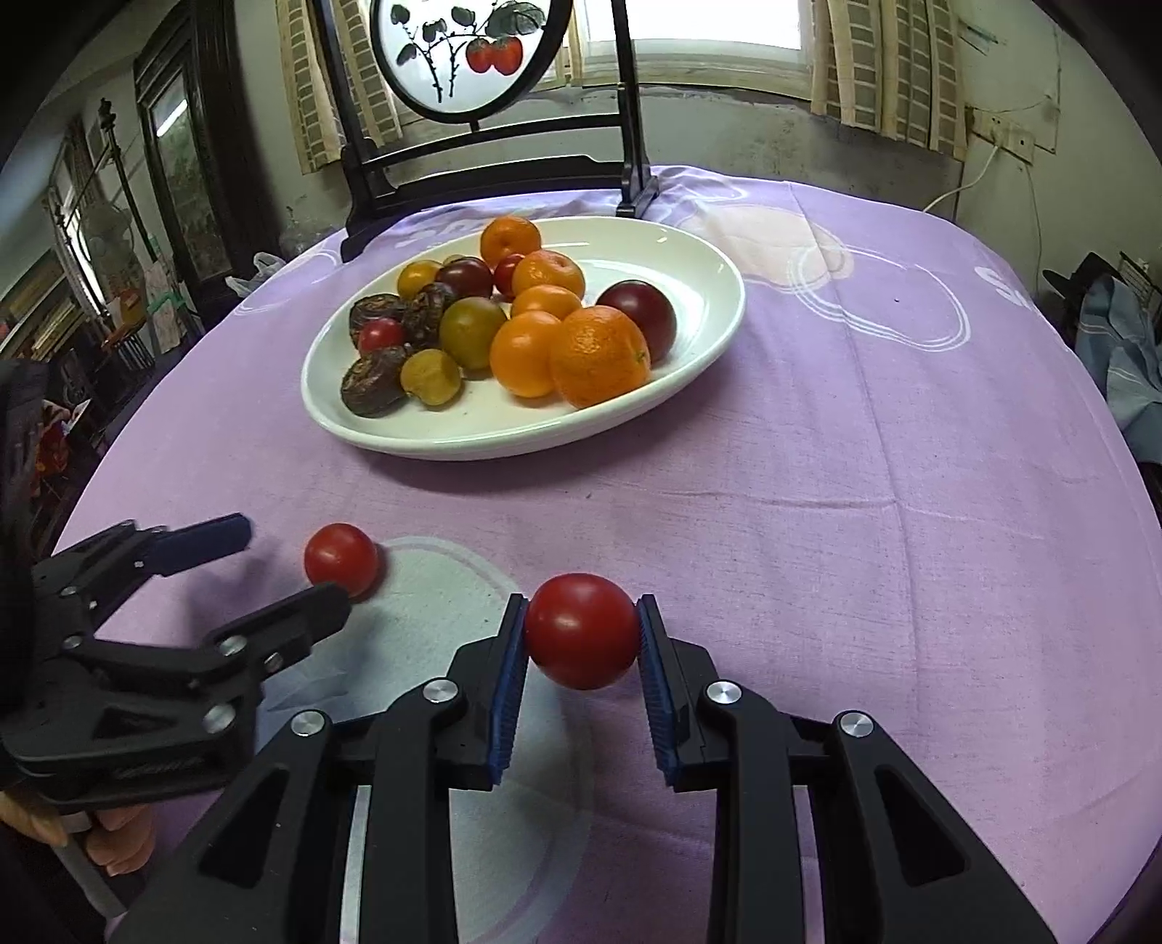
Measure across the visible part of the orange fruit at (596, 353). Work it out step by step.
True size ≈ 3.9 cm
Opposite edges: (550, 369), (643, 338)
Size in the image = √((643 - 550)² + (369 - 338)²) = 98 px
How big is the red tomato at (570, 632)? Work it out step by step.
True size ≈ 2.8 cm
Opposite edges: (523, 632), (639, 632)
Size in the image = 639 - 523 = 116 px
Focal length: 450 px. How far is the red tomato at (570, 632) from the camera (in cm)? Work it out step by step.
Depth = focal length · true size / size in the image = 450 · 2.8 / 116 = 10.9 cm
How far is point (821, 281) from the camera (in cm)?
26.1
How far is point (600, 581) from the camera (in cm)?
11.0
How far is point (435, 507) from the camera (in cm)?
18.2
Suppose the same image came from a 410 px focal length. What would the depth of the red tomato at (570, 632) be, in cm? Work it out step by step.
Depth = focal length · true size / size in the image = 410 · 2.8 / 116 = 9.9 cm
